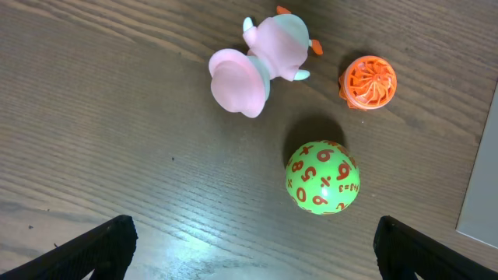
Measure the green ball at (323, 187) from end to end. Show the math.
Actual size ≈ 6.2 cm
Endpoints: (323, 141), (323, 214)
Size in pixels = 214 − 141 = 73 px
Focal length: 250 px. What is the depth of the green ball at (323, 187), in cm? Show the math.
Distance = focal length × actual size ÷ size in pixels = 250 × 6.2 ÷ 73 = 21.2 cm
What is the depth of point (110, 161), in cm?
25.7
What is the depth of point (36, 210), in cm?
25.3
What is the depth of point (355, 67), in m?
0.25
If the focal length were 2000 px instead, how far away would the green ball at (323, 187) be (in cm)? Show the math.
Distance = focal length × actual size ÷ size in pixels = 2000 × 6.2 ÷ 73 = 169.9 cm
